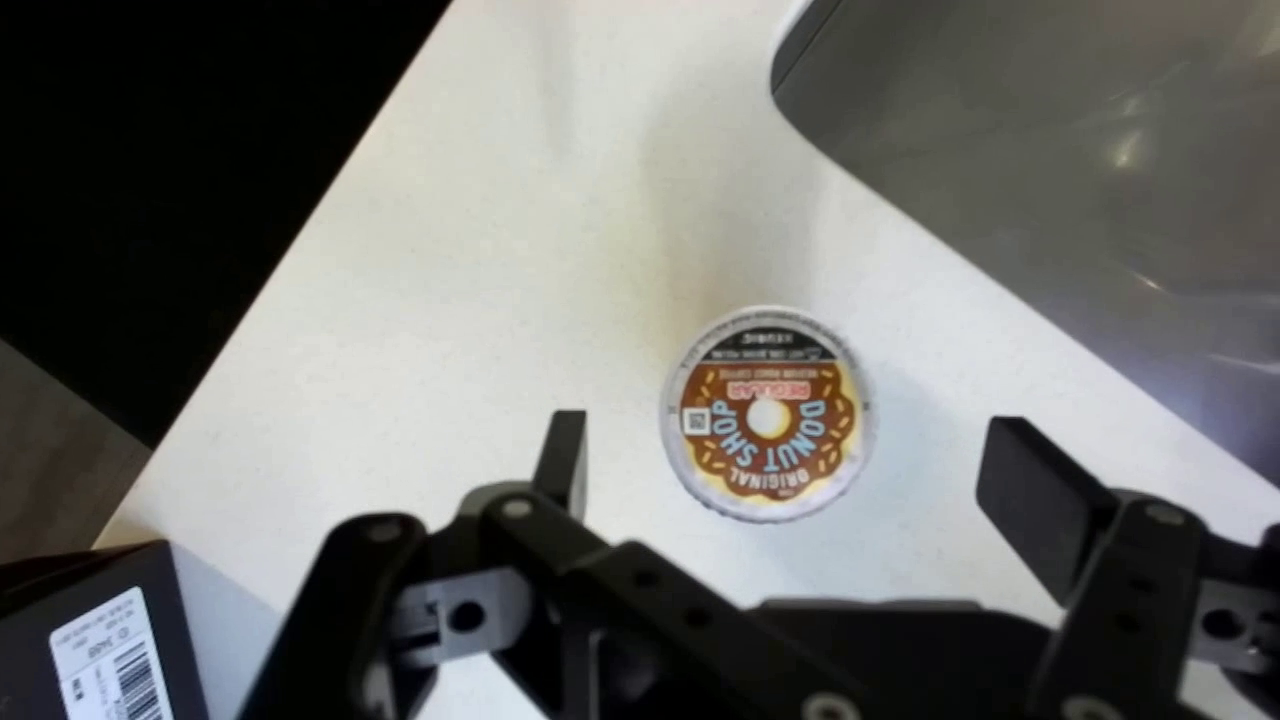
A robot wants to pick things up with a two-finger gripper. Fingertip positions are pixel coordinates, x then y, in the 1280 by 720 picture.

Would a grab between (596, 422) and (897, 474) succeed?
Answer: Yes

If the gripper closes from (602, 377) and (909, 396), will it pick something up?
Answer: Yes

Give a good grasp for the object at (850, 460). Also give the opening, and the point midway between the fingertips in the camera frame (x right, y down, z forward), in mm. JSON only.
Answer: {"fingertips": [[640, 467], [869, 323]], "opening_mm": 71, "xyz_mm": [28, 9, 193]}

